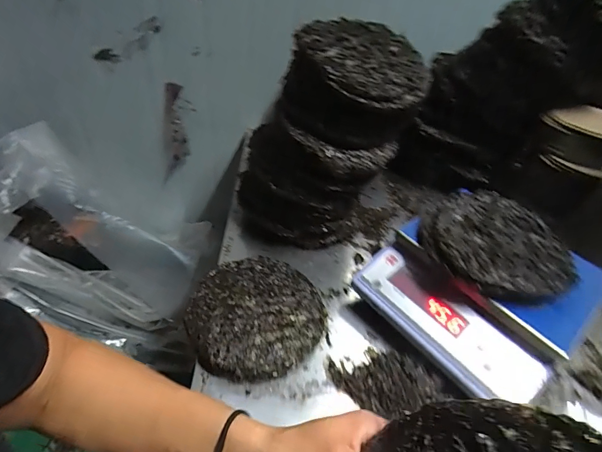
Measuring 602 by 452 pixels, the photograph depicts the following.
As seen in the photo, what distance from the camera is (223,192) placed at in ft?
3.713

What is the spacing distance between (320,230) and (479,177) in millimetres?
425

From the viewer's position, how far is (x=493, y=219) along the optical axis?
24.01 inches

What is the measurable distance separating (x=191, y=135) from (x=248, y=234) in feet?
1.593

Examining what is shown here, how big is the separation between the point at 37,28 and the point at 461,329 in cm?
111.3

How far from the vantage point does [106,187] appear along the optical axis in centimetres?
106.7

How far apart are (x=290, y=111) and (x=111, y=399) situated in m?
0.459

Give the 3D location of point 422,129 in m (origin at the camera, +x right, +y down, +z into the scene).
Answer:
(0.264, -0.210, 0.815)

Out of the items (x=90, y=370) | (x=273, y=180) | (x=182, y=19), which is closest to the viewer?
(x=90, y=370)

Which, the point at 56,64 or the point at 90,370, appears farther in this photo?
the point at 56,64

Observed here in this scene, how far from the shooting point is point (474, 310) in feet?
1.751

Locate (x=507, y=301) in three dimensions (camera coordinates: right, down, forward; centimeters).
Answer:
(28.0, 10.3, 50.7)

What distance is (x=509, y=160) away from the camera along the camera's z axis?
31.32 inches

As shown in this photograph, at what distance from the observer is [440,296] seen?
21.92 inches

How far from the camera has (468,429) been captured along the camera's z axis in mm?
230

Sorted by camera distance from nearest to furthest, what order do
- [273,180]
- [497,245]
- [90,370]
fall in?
1. [90,370]
2. [497,245]
3. [273,180]

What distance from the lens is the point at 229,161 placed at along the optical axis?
1111mm

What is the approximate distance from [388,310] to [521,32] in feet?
1.684

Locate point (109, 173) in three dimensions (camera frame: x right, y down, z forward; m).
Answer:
(-0.542, -0.149, 1.057)

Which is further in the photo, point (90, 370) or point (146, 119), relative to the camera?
point (146, 119)

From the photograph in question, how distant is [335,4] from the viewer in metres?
0.694

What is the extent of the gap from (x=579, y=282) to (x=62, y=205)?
38.56 inches

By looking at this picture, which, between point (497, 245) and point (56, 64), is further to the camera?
point (56, 64)
